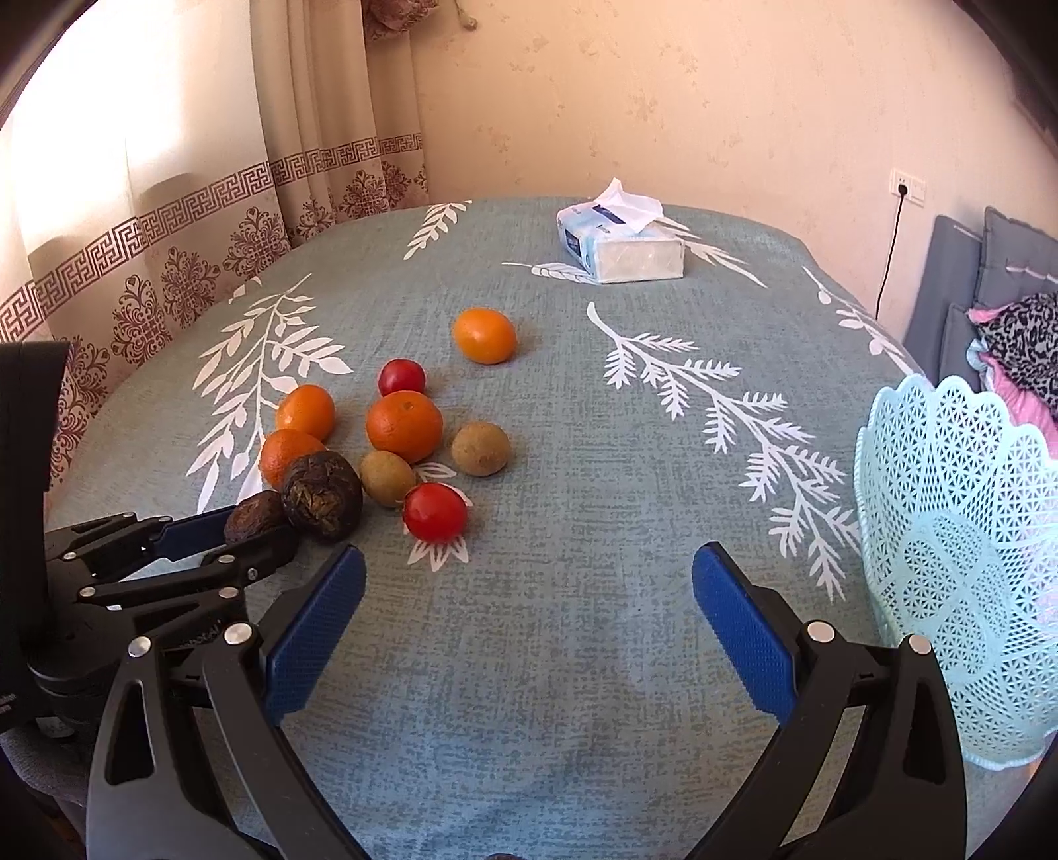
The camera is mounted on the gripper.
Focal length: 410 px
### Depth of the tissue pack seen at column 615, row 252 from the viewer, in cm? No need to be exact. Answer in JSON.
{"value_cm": 33}

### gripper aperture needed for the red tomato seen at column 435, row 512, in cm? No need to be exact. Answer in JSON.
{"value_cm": 3}

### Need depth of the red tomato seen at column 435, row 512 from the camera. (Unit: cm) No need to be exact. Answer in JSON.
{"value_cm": 16}

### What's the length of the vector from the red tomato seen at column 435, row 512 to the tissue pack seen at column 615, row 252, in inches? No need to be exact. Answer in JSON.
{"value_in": 11}

